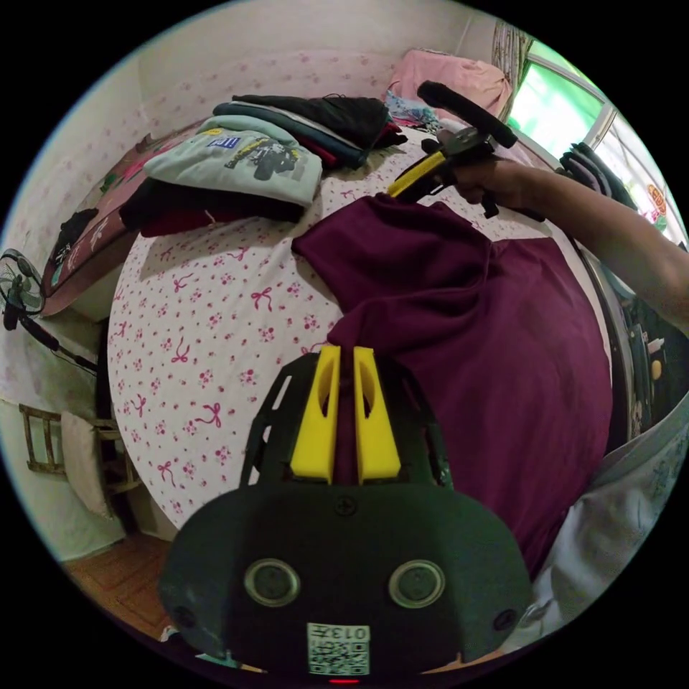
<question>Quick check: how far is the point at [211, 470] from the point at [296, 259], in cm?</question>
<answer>I'd say 27 centimeters.</answer>
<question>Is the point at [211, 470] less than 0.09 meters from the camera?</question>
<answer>No.</answer>
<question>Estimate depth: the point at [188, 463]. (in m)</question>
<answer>0.16 meters, roughly.</answer>
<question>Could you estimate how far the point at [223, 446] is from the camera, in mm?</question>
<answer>The camera is 173 millimeters from the point at [223, 446].</answer>
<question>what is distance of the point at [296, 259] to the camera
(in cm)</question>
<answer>Looks like 24 centimeters.</answer>
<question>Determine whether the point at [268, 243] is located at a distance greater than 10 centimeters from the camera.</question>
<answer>Yes.</answer>
